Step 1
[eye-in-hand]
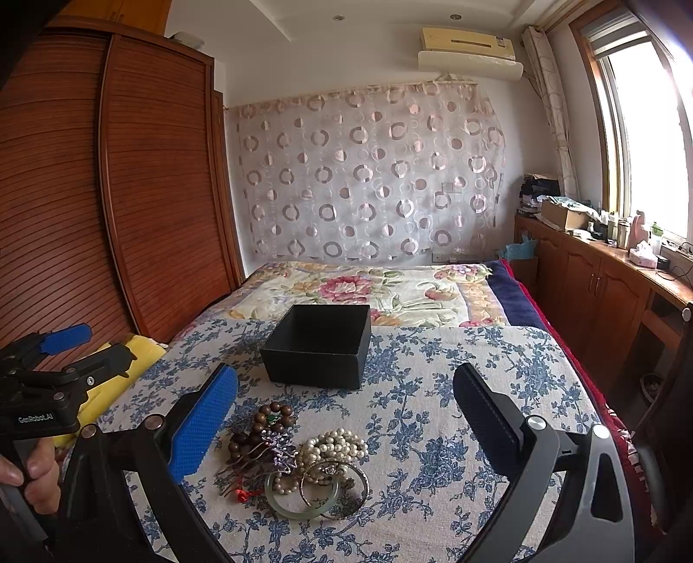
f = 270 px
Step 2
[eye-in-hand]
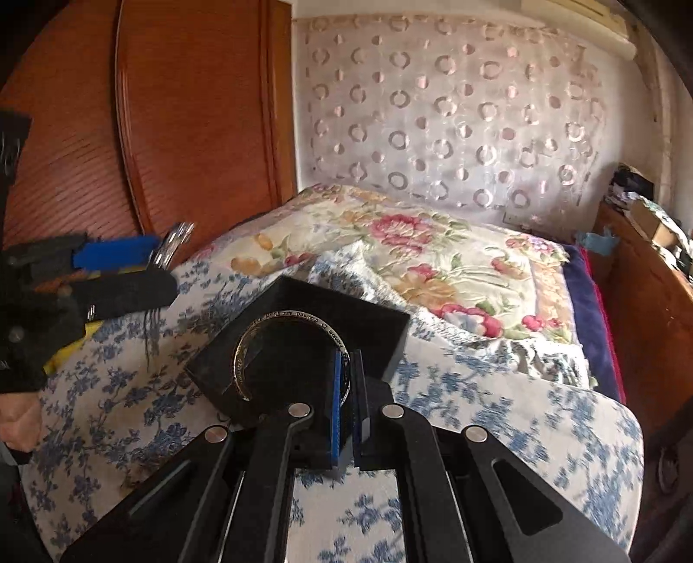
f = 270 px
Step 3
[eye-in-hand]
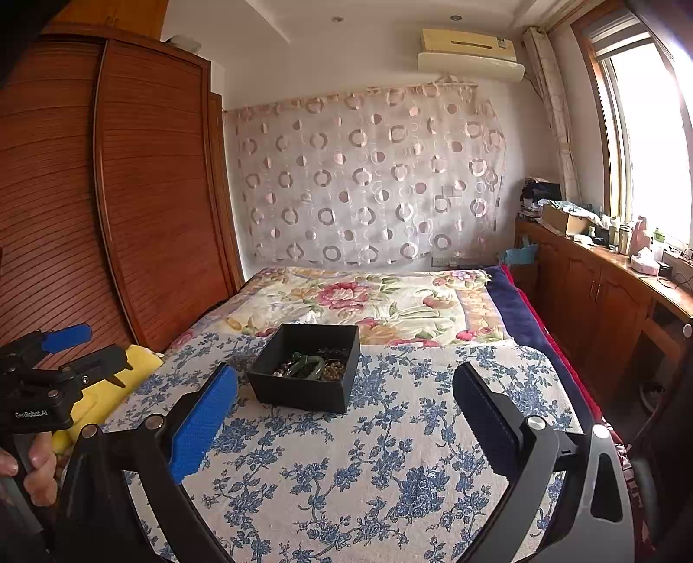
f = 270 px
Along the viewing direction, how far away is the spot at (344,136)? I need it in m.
1.874
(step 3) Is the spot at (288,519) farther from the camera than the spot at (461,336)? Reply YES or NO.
NO
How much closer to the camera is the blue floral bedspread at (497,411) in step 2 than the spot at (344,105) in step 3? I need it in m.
1.576
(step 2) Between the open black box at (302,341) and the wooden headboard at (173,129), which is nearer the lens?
open black box
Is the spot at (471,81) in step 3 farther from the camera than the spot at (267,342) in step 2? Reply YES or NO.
YES
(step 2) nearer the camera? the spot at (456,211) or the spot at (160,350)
spot at (160,350)
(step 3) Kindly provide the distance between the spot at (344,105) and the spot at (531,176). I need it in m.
1.657
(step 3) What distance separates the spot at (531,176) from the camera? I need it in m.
1.677
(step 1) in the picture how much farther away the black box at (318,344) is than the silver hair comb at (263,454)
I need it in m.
0.169
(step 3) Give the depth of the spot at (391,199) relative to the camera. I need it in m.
2.024
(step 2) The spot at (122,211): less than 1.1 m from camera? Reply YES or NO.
YES
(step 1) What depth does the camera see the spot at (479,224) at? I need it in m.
1.949
